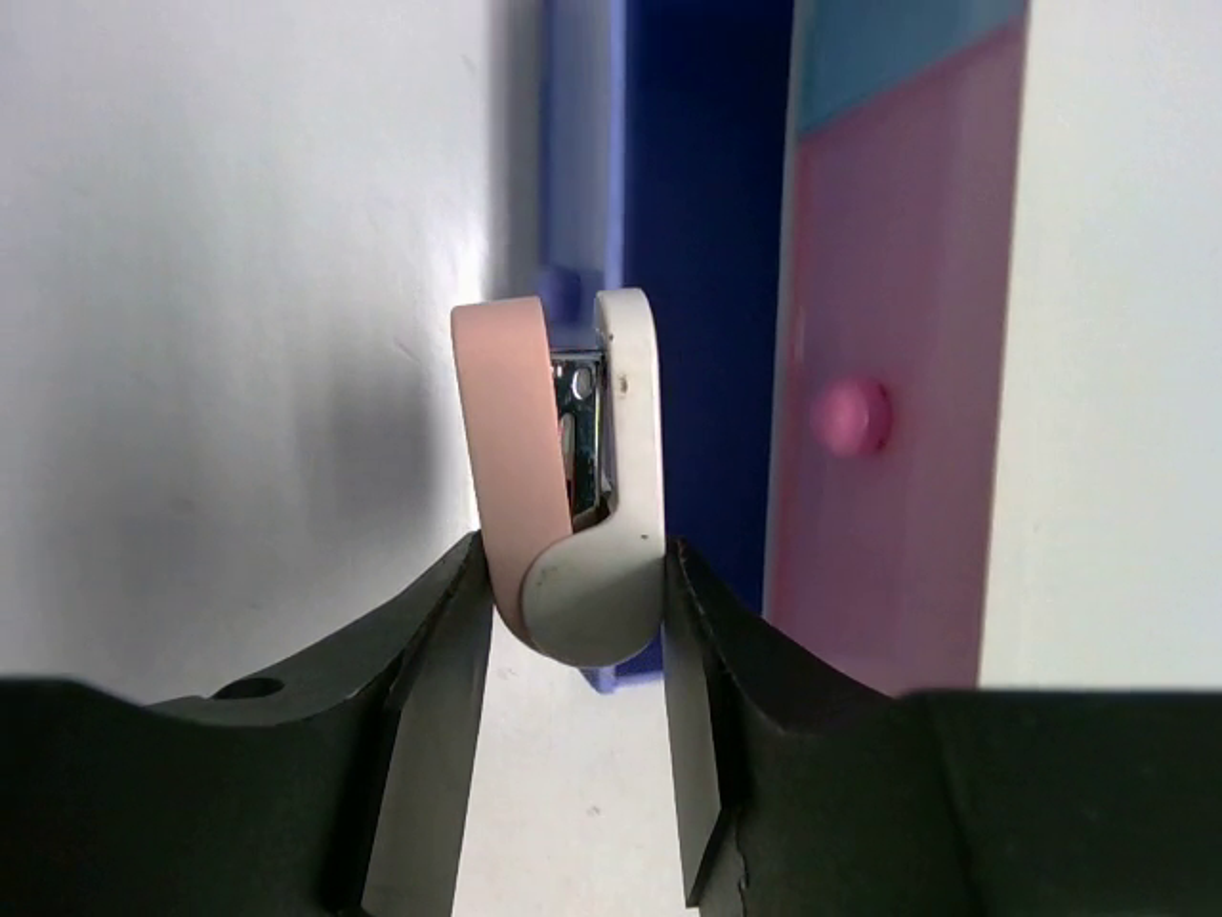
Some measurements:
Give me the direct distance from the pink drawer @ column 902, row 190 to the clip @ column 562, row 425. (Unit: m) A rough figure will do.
0.09
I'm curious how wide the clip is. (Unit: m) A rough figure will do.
0.03
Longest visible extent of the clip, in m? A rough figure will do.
0.06
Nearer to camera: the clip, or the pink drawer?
clip
